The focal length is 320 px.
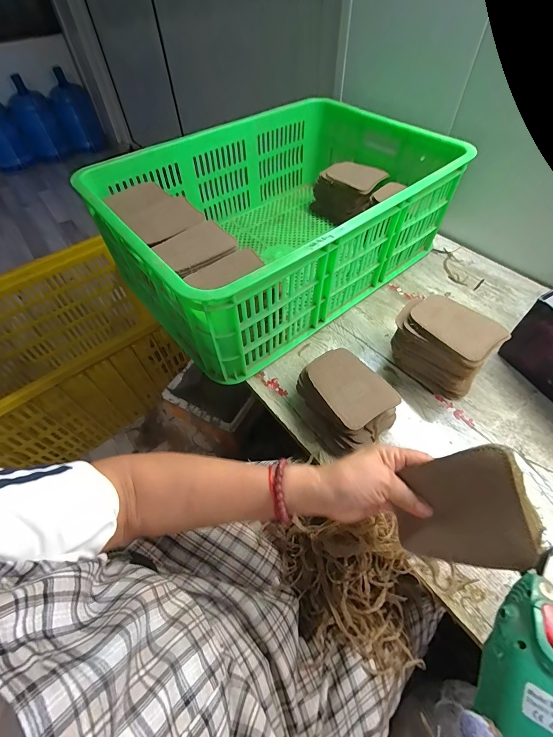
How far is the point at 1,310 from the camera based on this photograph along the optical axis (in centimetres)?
105.8

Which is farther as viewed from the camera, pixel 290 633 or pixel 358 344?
pixel 358 344

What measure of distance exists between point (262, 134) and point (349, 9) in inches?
12.48

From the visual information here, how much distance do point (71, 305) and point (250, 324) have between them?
1.11 metres

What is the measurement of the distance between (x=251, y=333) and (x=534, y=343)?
1.422 feet

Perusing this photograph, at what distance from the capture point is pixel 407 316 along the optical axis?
1.622 feet

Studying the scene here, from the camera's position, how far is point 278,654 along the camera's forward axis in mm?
327

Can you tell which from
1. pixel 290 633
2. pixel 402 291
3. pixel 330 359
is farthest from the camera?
pixel 402 291

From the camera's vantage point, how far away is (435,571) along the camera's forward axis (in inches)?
14.37

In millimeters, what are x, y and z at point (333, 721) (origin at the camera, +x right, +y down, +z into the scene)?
(60, 369, 333)

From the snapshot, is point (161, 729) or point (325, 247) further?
point (325, 247)

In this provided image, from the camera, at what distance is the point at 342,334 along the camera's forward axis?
23.22 inches

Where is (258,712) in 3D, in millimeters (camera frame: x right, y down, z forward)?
(-13, 249, 230)

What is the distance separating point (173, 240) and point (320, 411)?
13.72 inches

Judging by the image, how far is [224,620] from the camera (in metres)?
0.33

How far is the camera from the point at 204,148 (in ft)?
2.21

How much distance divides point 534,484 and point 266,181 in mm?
851

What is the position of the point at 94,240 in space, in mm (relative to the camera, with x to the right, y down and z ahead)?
(-667, -470, 1168)

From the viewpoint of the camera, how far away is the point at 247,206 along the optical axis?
845mm

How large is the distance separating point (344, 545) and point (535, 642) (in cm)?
19.6

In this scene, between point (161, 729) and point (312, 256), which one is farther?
point (312, 256)

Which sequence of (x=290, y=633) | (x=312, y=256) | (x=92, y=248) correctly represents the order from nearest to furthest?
1. (x=290, y=633)
2. (x=312, y=256)
3. (x=92, y=248)

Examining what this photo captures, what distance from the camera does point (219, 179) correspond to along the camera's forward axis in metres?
0.75
